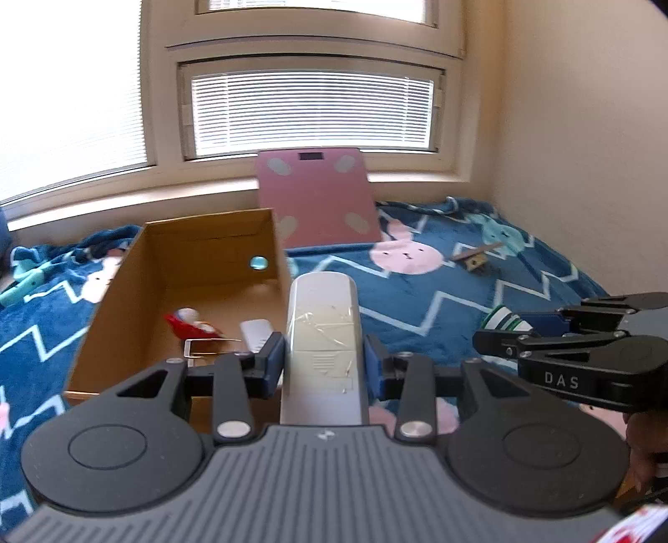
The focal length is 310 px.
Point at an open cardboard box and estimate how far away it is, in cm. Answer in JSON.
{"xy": [113, 293], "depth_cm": 30.2}
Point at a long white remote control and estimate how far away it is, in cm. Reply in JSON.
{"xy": [324, 330], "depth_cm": 15.0}
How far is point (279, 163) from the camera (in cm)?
68.8
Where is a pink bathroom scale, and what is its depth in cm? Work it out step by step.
Position in the image: (317, 196)
Opposite edges: (258, 201), (373, 192)
Size in the image = √((373 − 258)² + (201 − 192)²) = 115 px
Physical size ≈ 26.1 cm
Distance from the camera = focal length × physical size ÷ size in the image = 310 × 26.1 ÷ 115 = 70.4 cm
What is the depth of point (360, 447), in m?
0.056
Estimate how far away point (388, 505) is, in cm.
4.0
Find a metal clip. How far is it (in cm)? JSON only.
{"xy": [188, 347], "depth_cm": 36.8}
